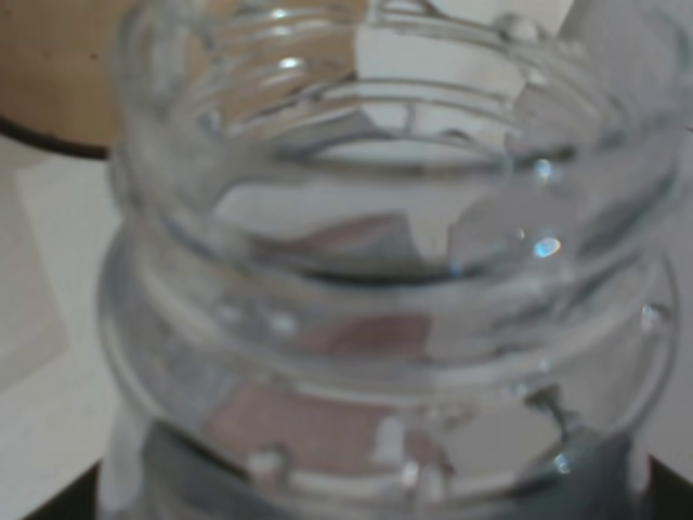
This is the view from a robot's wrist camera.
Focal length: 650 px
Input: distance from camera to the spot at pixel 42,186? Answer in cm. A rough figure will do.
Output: 21 centimetres
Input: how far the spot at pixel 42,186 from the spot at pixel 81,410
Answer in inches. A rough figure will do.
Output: 4 inches
